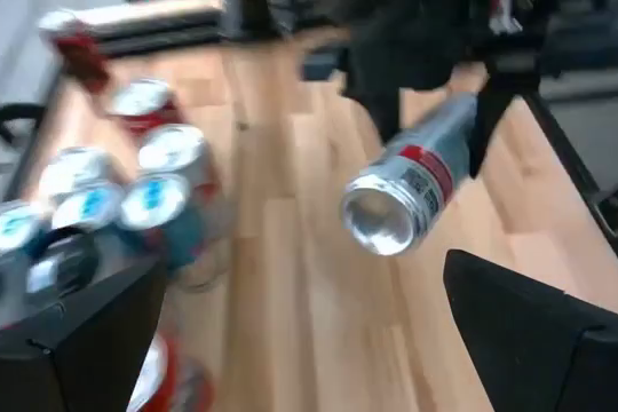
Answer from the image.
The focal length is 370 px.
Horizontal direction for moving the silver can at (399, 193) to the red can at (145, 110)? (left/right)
Left

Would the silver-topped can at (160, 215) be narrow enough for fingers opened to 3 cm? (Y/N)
N

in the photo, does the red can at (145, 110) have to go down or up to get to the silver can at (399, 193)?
Down

